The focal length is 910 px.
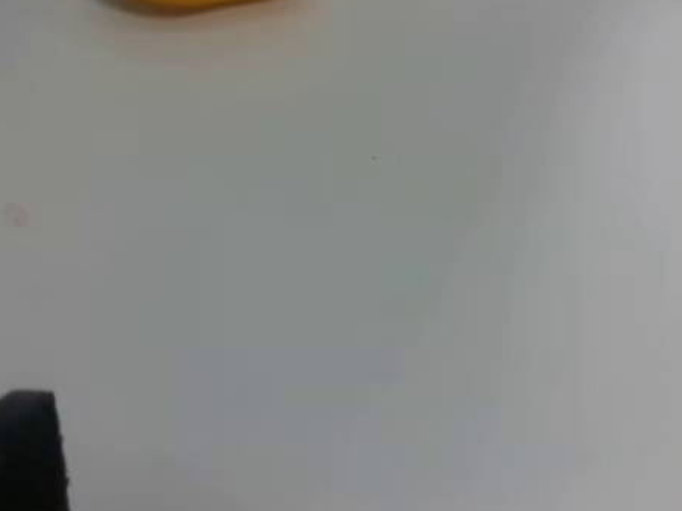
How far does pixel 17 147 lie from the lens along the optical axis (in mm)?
474

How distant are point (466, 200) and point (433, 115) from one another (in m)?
0.060

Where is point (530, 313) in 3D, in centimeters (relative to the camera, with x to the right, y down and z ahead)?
(8.7, 2.7, 41.7)

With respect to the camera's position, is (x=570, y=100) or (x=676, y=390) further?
(x=570, y=100)

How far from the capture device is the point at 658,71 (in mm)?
507

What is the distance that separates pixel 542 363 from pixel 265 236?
0.472ft

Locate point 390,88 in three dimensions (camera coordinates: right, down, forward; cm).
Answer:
(2.7, -9.2, 49.9)

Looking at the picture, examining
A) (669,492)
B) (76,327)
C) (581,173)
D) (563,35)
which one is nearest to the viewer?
(669,492)

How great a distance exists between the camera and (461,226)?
1.462 ft

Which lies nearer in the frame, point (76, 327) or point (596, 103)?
point (76, 327)

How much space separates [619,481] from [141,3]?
36.9 cm

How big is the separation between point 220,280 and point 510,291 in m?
0.136

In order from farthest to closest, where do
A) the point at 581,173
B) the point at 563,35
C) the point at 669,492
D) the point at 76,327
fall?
the point at 563,35
the point at 581,173
the point at 76,327
the point at 669,492

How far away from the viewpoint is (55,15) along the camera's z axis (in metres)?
0.529

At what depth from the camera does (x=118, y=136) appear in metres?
0.478

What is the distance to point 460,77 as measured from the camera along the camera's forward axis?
50.4cm

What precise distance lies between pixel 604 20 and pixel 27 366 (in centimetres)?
36.7

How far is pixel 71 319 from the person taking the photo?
1.367 feet

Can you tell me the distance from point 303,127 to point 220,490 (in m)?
0.199

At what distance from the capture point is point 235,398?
0.394 meters

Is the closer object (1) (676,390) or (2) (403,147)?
(1) (676,390)

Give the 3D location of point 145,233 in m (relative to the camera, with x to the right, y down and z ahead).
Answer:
(-0.094, -0.011, 0.444)

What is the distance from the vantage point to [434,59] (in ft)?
1.680
